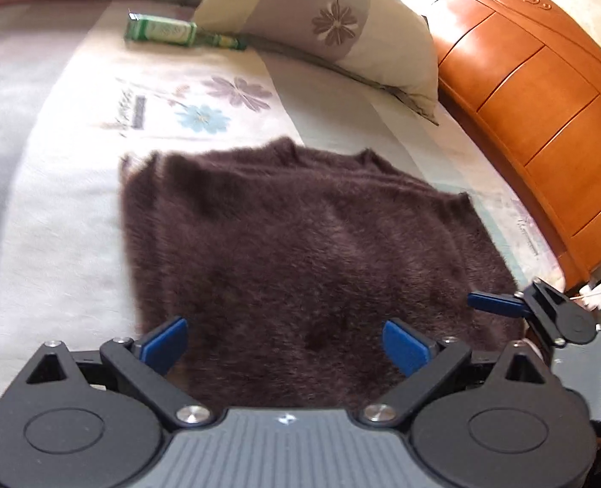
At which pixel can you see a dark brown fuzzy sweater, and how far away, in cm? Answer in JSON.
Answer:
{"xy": [311, 265], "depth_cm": 24.7}

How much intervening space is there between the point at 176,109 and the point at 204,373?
32.3cm

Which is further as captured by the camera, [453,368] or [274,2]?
[274,2]

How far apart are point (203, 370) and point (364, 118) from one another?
1.698 feet

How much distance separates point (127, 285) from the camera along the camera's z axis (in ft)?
0.643

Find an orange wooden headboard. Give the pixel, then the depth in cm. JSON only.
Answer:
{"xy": [545, 108], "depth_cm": 68.6}

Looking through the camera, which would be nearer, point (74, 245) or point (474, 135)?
point (74, 245)

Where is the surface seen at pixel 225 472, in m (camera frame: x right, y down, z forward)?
(-0.012, 0.038, 0.042)

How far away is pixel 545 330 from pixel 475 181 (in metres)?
0.528

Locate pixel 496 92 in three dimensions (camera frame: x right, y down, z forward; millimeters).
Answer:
(655, -499, 823)

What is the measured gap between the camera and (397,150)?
0.523 metres

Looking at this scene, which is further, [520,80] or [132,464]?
[520,80]

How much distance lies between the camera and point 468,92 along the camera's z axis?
0.914 meters

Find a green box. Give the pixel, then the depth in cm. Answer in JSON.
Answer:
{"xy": [162, 31], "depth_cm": 41.9}

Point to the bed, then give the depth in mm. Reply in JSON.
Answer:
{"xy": [55, 214], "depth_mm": 193}

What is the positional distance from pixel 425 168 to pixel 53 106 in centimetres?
56.5

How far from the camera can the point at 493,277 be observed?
38.2cm

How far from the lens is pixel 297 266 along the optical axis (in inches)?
9.51

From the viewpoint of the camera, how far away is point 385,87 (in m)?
0.730

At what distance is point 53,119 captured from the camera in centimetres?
22.9

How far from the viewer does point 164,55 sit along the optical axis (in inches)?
15.98

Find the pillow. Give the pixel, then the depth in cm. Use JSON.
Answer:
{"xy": [332, 27], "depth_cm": 56.6}
